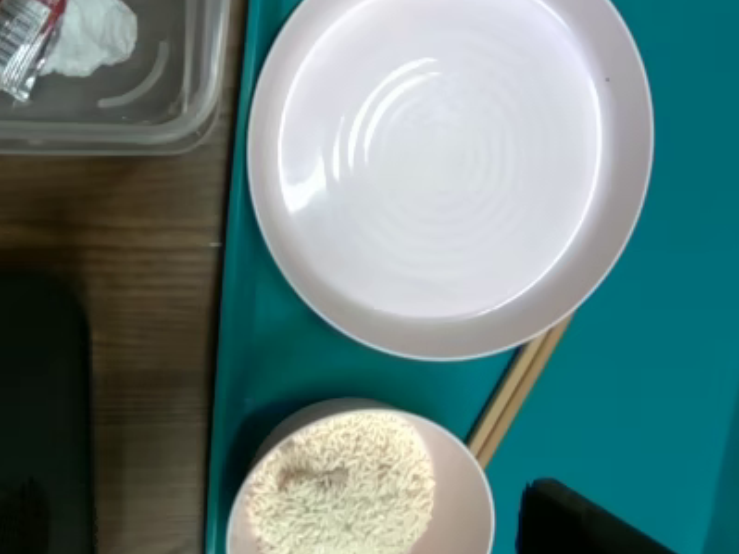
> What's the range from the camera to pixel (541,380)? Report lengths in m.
Roughly 0.326 m from the viewpoint.
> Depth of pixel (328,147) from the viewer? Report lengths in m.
Roughly 0.270 m.
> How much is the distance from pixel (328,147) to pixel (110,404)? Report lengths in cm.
15.7 cm
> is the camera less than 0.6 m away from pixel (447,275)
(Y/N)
Y
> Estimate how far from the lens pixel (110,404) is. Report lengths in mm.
Looks like 270 mm.
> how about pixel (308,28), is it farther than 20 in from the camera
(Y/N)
N
